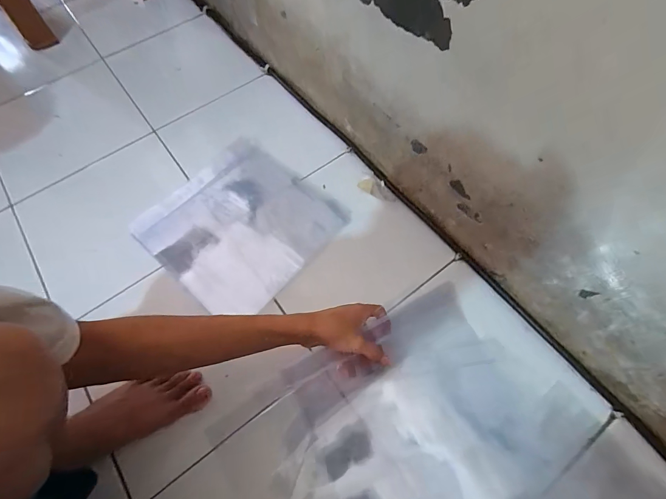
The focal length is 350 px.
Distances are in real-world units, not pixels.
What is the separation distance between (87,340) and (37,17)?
89.1 cm

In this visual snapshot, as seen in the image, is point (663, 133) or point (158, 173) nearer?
point (663, 133)

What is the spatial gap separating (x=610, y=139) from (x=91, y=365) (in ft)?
1.80

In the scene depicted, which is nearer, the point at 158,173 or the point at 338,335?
the point at 338,335

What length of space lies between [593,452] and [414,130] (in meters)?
0.50

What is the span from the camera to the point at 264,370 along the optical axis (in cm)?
50.5

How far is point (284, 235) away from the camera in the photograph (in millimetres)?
617

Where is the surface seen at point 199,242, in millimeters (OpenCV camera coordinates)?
(-230, -12, 597)

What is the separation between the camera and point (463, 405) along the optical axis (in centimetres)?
49.3

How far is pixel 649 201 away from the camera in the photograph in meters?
0.30

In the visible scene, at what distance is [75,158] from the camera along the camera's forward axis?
28.03 inches

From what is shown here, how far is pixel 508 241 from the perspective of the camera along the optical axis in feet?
1.58

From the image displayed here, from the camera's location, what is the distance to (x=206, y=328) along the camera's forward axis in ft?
1.36

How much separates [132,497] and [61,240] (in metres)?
0.51

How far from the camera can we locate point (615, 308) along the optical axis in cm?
39.6

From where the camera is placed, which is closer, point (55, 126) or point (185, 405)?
point (185, 405)

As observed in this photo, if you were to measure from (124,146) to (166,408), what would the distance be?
535mm

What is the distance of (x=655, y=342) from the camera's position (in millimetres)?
378

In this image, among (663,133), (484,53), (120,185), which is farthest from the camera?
(120,185)

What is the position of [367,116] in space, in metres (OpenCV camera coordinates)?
(0.061, -0.233, 0.607)

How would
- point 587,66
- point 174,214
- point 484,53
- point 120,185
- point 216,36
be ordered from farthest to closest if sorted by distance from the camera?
point 216,36 > point 120,185 > point 174,214 > point 484,53 > point 587,66

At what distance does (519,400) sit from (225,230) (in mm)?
530

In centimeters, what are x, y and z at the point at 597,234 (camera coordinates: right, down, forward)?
(27.3, -1.6, 35.8)
